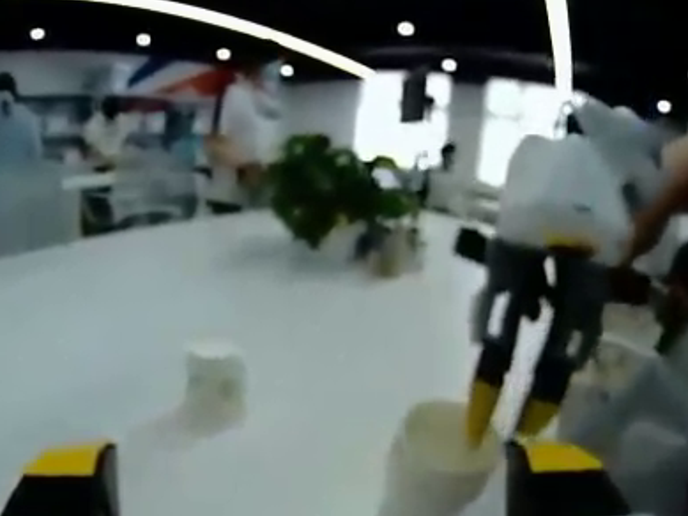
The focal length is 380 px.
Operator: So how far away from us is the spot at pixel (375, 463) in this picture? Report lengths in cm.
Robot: About 32.3 centimetres.
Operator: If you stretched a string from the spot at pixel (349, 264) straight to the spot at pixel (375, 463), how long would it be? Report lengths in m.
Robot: About 0.643 metres.
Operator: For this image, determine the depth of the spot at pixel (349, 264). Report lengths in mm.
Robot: About 940 millimetres.
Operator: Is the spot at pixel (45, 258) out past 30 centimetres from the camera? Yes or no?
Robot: Yes.
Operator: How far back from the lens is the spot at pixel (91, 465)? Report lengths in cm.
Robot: About 7.1 centimetres.
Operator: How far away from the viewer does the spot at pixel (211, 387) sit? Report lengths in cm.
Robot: About 32.6 centimetres.
